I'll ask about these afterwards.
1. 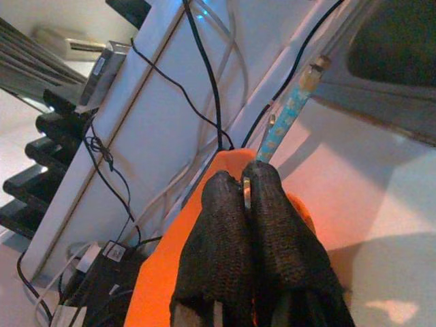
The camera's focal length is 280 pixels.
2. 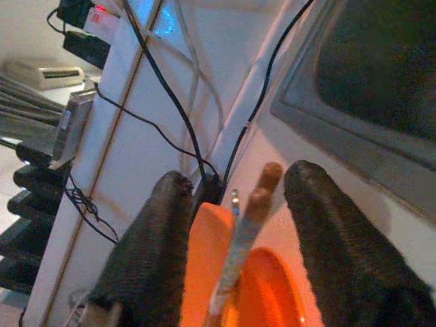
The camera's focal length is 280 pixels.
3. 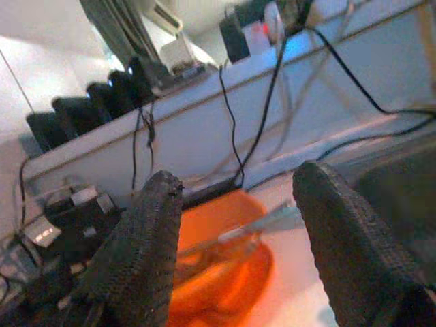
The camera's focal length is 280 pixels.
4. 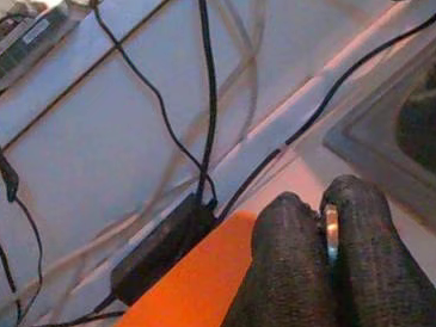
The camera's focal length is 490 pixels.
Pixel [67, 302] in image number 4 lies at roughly 57 cm from the camera.
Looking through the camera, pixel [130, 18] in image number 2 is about 35 cm away.
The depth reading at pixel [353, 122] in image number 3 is 51 cm.
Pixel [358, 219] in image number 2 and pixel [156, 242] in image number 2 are 5 cm apart.
